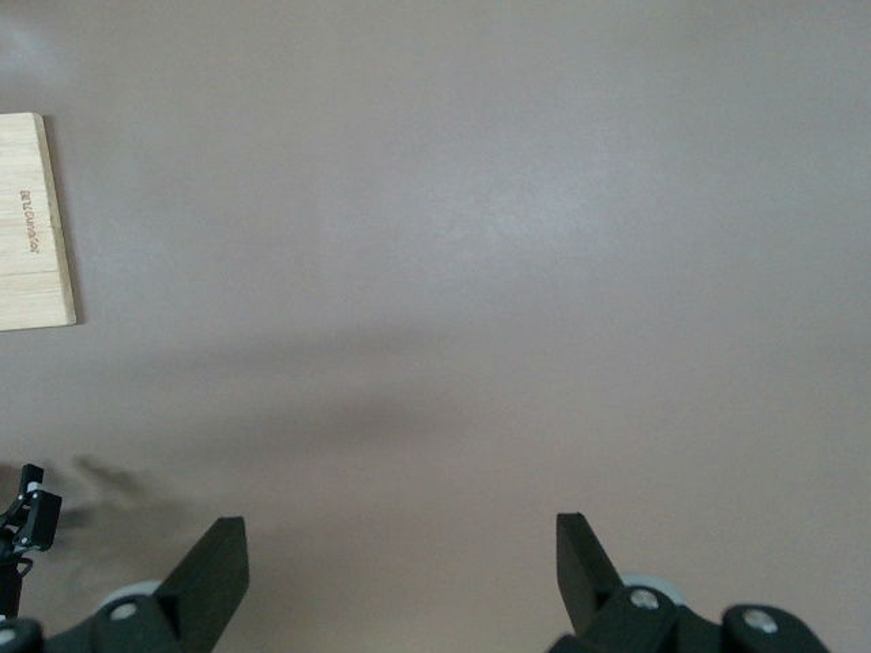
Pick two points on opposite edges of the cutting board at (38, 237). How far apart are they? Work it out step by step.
Real size ~ 23.5 cm
Edges: (38, 116), (38, 327)
Apparent size = 327 - 116 = 211 px
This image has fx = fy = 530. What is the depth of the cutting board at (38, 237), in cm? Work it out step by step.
Distance = focal length * real size / apparent size = 530 * 23.5 / 211 = 59.0 cm
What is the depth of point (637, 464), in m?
0.64
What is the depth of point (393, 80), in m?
0.59
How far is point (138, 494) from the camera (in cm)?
64.5
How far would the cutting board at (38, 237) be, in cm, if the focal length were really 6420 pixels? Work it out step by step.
Distance = focal length * real size / apparent size = 6420 * 23.5 / 211 = 715.0 cm
